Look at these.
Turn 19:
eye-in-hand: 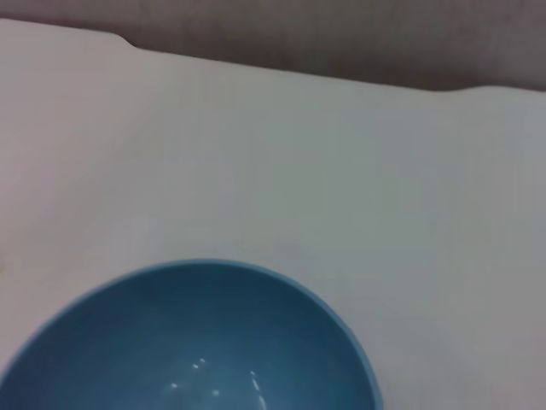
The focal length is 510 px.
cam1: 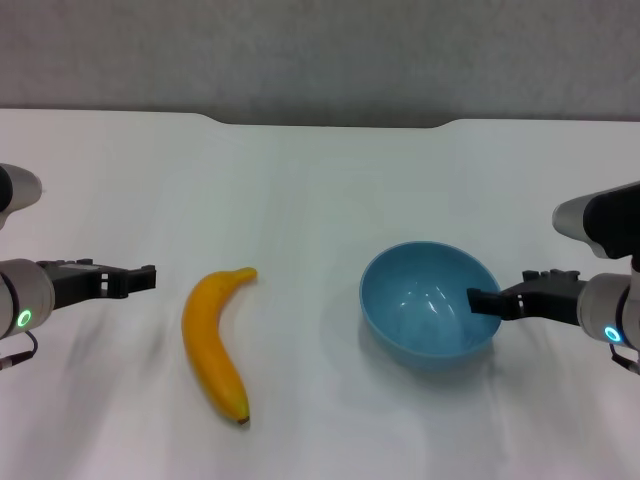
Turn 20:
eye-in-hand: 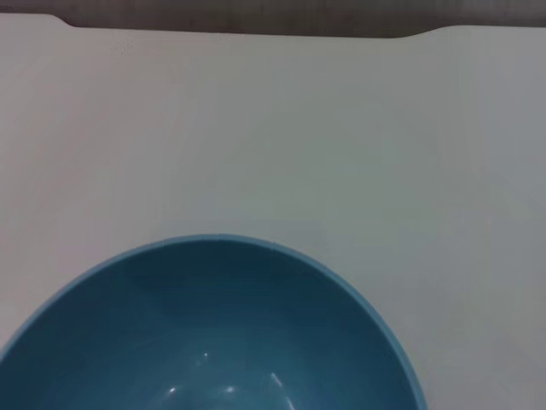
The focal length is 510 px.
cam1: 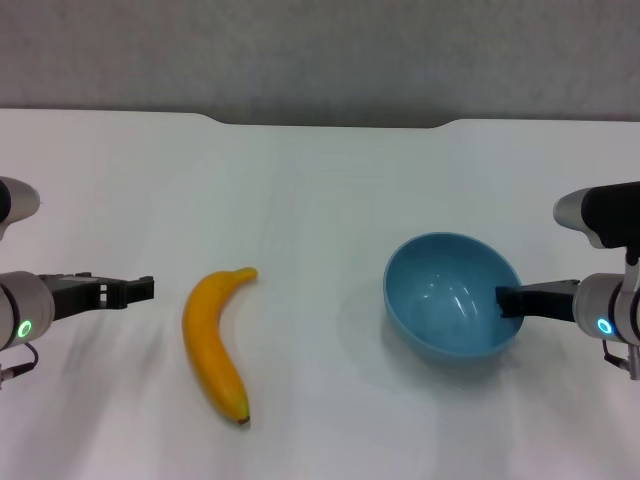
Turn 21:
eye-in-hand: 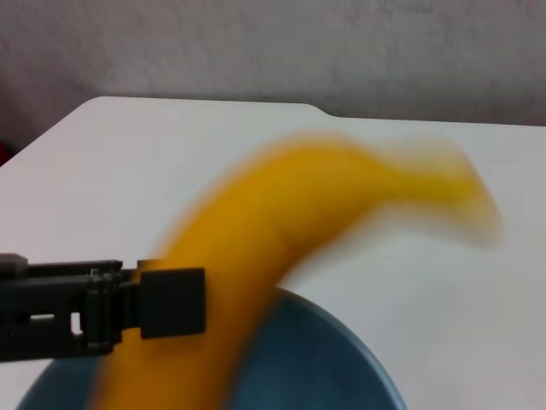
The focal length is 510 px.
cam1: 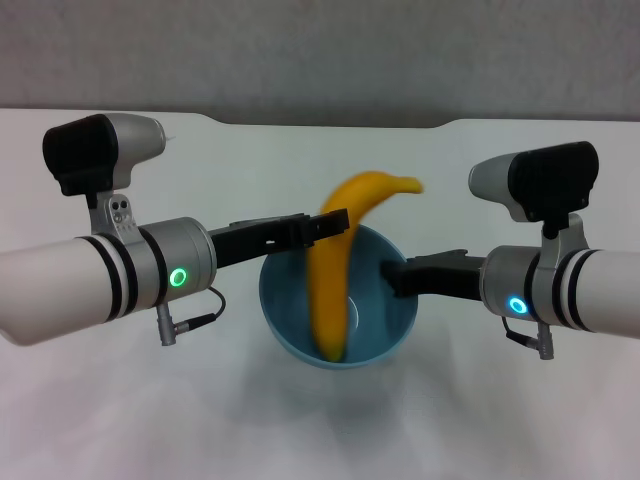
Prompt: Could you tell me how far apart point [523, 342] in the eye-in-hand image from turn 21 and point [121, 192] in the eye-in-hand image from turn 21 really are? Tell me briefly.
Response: Approximately 17.3 inches.

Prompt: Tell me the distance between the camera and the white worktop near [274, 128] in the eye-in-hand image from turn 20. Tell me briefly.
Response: I'd say 15.2 inches.

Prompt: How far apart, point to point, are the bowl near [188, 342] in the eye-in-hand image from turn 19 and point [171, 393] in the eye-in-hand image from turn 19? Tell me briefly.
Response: Roughly 1.0 inches in a straight line.

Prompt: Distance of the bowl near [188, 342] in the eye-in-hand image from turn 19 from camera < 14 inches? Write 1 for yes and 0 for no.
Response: 1

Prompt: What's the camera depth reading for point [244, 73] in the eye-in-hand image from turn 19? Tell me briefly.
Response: I'd estimate 20.9 inches.

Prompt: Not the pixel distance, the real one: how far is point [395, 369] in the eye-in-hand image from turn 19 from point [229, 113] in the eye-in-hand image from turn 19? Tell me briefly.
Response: Straight line: 11.2 inches.

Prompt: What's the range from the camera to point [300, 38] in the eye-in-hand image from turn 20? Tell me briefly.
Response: Somewhere near 18.7 inches.

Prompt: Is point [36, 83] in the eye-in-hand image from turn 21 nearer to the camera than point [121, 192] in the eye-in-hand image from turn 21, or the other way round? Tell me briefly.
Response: Point [121, 192] in the eye-in-hand image from turn 21 is closest.

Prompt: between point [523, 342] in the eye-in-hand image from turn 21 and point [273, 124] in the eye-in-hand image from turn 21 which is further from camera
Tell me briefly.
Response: It's point [273, 124] in the eye-in-hand image from turn 21.

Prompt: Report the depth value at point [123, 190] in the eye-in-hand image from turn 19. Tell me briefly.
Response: Maybe 15.7 inches.

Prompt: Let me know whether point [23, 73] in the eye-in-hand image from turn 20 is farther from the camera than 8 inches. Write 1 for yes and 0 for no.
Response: 1

